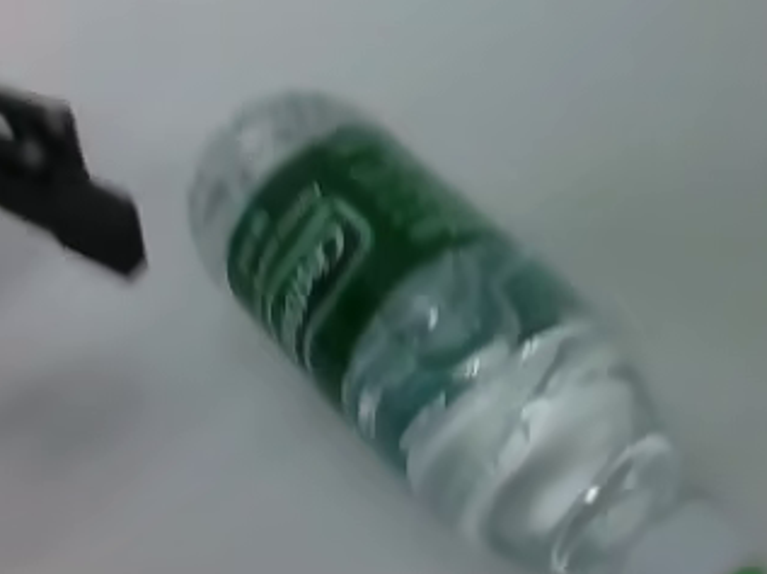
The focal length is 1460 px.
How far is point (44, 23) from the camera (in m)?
0.506
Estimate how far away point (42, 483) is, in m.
0.392
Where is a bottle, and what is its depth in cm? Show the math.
Position in the image: (451, 349)
Edge pixels: (400, 470), (580, 301)
Size in pixels = sqrt((580 - 400)**2 + (470 - 301)**2) = 247 px
Actual size ~ 5.5 cm
Distance from the camera = focal length * actual size / size in pixels = 1460 * 5.5 / 247 = 32.5 cm
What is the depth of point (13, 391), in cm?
41.3
